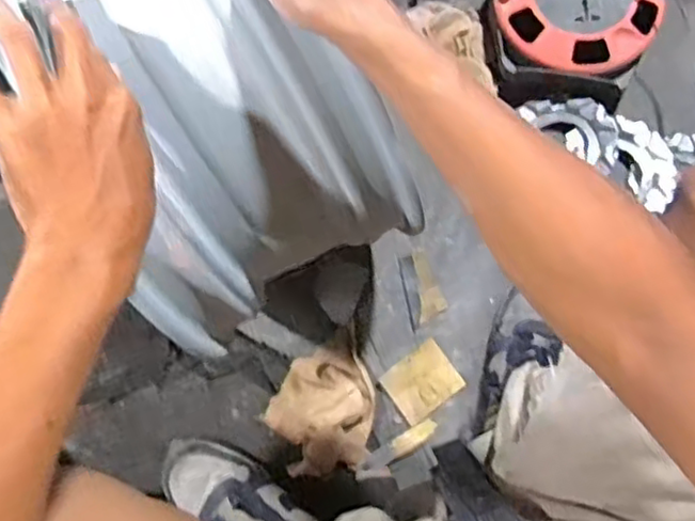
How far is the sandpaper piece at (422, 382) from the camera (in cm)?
82.6
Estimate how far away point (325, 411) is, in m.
0.778
